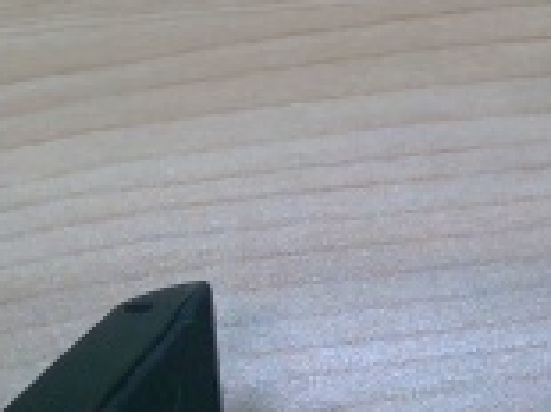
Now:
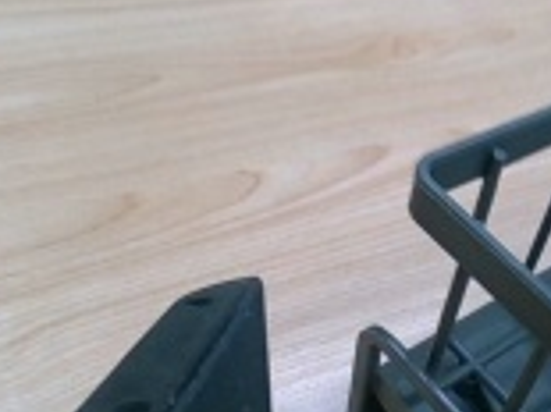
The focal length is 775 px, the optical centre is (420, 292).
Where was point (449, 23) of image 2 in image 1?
out of view
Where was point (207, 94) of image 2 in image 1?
out of view
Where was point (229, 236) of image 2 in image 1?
out of view
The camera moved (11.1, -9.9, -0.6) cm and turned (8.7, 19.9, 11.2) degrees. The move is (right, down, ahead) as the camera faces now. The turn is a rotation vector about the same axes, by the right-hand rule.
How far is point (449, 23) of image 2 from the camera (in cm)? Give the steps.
In image 1: out of view, so can't triangulate
Depth ~ 35.6 cm
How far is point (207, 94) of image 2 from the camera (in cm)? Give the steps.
In image 1: out of view, so can't triangulate
Depth ~ 29.4 cm
